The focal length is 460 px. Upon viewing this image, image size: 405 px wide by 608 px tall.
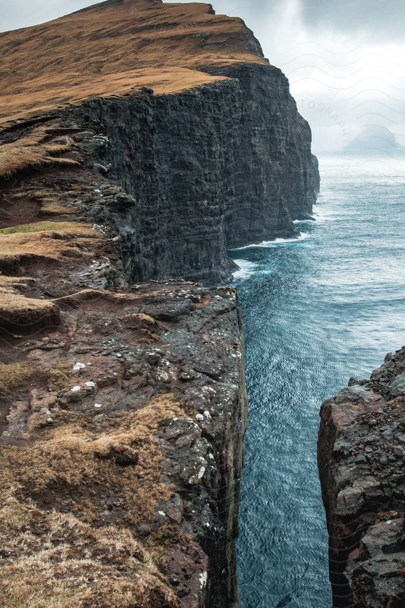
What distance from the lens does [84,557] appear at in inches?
272

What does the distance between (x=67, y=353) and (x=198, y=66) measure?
7009cm

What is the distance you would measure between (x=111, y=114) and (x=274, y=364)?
85.2 ft

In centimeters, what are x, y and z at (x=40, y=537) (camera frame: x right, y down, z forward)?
(-215, 302, 709)

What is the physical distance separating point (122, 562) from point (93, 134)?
83.9 feet

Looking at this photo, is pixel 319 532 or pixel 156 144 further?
pixel 156 144

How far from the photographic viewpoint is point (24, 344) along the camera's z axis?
1193 centimetres

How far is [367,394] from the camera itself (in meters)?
12.2

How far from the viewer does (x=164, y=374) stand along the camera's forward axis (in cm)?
1147

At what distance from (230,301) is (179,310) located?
1.77 metres

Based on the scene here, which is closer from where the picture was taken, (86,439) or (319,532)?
(86,439)

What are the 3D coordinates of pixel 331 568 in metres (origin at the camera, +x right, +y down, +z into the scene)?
(2.62, 5.10, 10.16)

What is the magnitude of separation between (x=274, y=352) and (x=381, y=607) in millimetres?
35535

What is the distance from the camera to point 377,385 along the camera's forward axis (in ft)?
40.4

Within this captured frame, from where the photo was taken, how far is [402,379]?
11.8 meters

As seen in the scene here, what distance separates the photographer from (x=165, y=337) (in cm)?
1289

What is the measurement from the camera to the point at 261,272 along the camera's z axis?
67.4 m

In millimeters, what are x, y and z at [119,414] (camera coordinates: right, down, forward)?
(-1658, 2133, 10183)

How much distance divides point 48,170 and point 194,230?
36.9 meters

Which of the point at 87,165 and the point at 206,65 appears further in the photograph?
the point at 206,65

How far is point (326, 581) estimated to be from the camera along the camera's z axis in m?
22.9

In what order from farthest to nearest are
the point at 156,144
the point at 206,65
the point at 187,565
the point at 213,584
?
the point at 206,65
the point at 156,144
the point at 213,584
the point at 187,565

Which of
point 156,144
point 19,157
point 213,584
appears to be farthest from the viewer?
point 156,144
